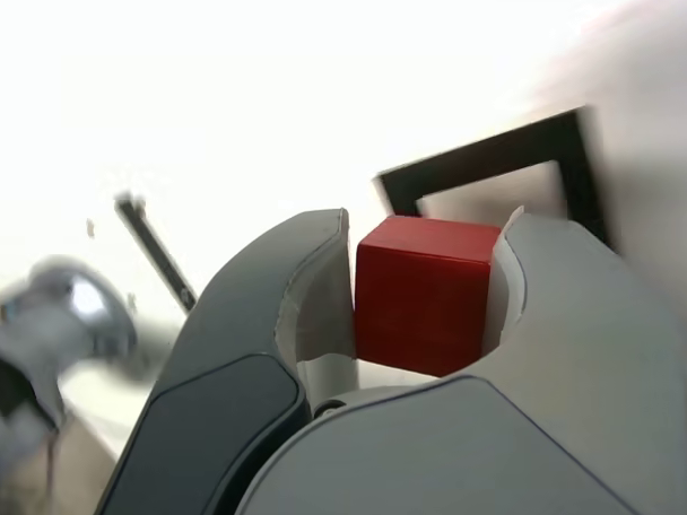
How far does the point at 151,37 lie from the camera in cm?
23.1

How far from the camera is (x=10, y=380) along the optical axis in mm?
314

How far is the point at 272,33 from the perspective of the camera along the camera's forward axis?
0.206m

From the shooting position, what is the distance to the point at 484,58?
0.180m

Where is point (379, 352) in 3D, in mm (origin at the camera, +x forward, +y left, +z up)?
(128, -10, -28)

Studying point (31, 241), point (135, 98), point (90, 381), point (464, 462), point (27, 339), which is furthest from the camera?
point (90, 381)

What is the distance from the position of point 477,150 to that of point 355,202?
0.069 meters

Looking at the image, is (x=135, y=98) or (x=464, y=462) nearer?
(x=464, y=462)

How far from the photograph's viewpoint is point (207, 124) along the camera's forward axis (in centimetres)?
24.5

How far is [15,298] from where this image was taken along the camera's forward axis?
365 millimetres

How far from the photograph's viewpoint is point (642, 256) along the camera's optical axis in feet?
0.644

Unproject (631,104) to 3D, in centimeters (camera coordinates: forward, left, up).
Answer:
(16.9, -11.2, 6.0)

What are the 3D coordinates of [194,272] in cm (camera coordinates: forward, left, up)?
(31.1, 10.5, -1.1)

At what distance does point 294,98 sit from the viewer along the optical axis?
0.719 feet

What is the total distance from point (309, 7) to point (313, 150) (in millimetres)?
66

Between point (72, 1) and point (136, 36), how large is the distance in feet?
0.136

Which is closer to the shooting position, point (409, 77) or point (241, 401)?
point (241, 401)

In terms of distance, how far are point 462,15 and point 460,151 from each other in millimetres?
56

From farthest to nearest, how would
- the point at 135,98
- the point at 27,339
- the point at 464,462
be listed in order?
the point at 27,339 > the point at 135,98 > the point at 464,462

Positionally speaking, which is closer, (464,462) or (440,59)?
(464,462)

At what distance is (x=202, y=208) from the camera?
0.278 metres

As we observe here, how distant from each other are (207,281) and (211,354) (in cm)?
24.7

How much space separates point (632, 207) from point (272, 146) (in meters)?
0.174
